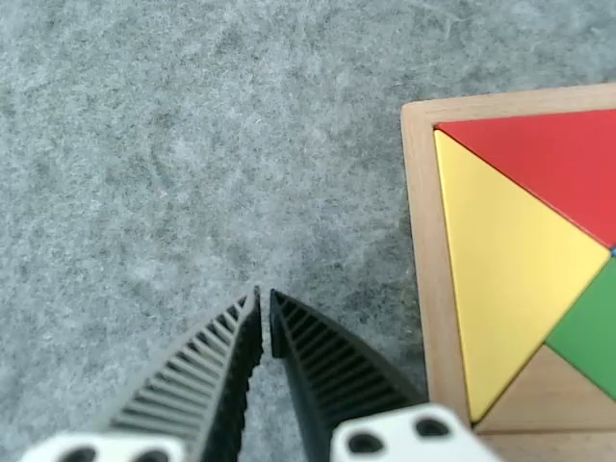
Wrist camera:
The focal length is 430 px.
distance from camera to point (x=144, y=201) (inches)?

Point (x=144, y=201) sits about 6.2 inches away.

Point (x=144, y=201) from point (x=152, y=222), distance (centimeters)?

Best guess: 0.9 centimeters.

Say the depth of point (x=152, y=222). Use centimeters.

Looks like 15.6 centimeters.

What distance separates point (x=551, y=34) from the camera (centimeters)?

About 14.7 centimeters from the camera.

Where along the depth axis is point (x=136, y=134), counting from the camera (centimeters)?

It's 16.5 centimeters away.

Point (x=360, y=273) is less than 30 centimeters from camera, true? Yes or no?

yes

